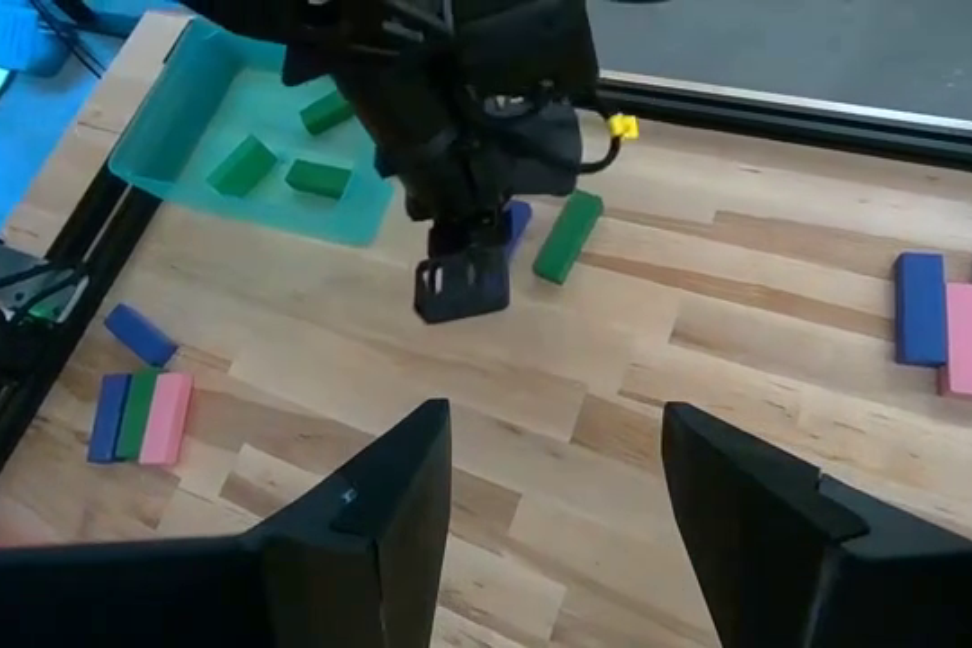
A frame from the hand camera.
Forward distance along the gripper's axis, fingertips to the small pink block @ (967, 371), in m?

0.229 meters more.

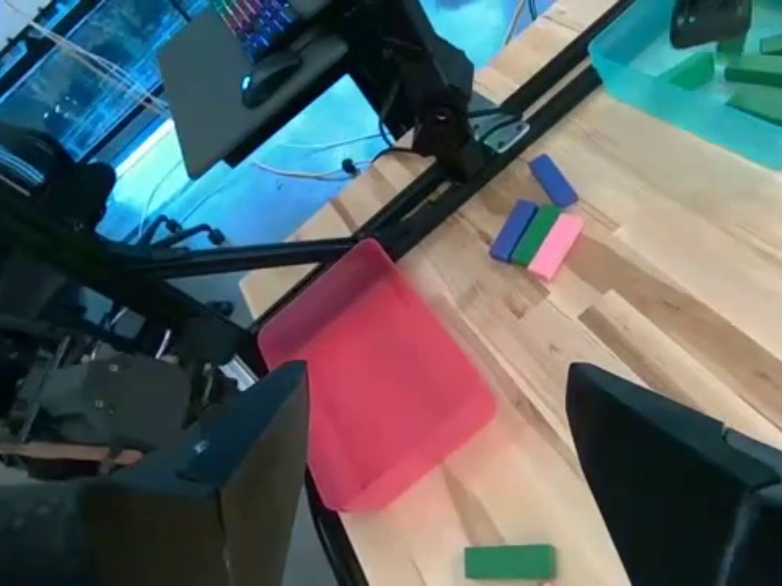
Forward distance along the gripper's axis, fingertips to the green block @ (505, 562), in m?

0.234 meters more.

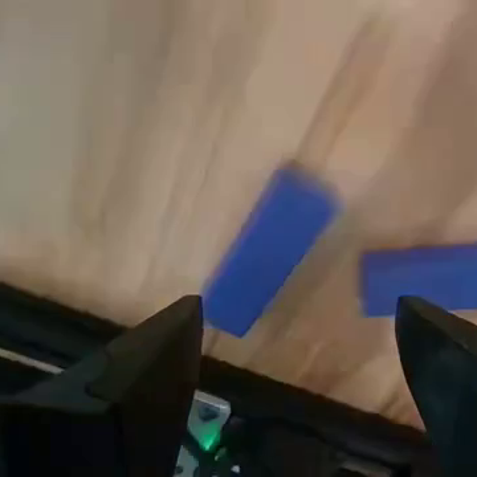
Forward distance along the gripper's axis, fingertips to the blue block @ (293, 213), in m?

0.062 meters more.

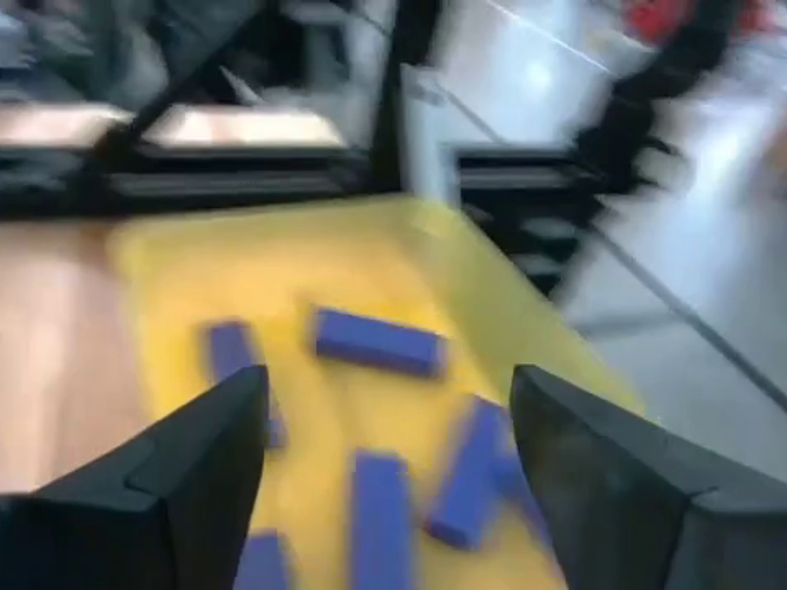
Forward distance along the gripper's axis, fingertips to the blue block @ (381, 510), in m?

0.082 meters more.

